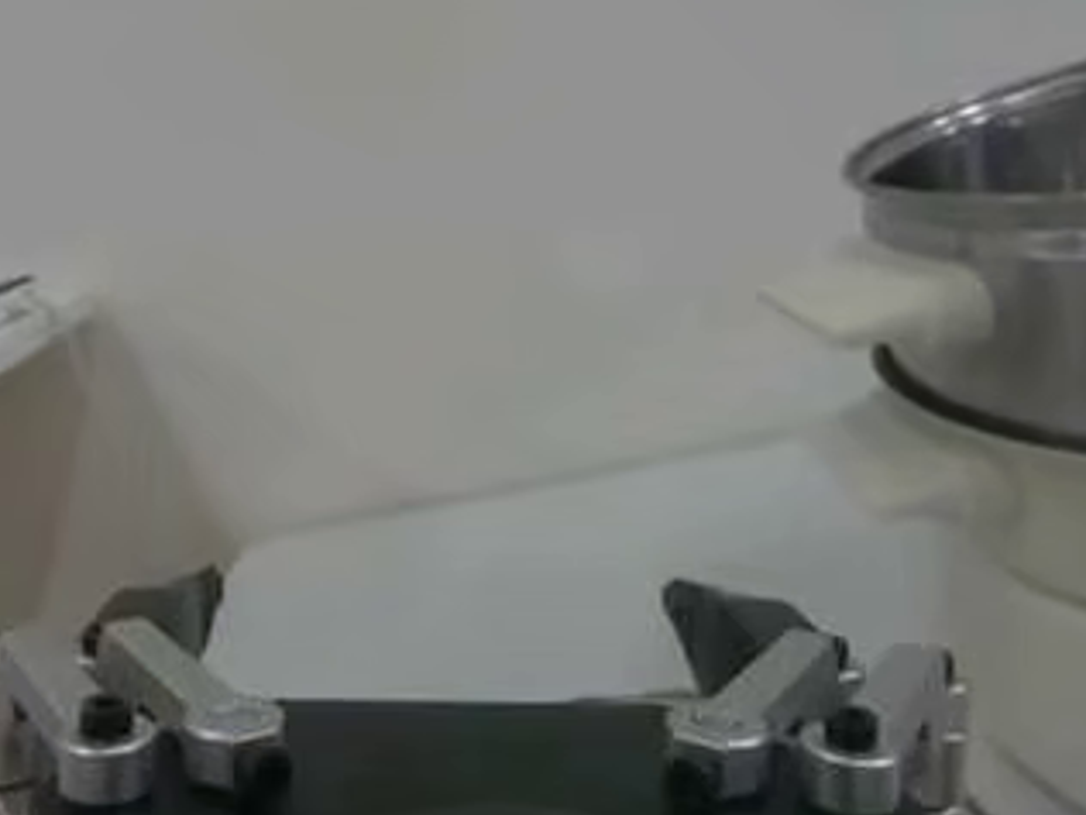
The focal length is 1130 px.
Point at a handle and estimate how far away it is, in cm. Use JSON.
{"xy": [874, 297], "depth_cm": 34.6}
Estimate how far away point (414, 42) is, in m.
0.73
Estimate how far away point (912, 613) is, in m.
0.51
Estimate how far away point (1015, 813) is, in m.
0.38
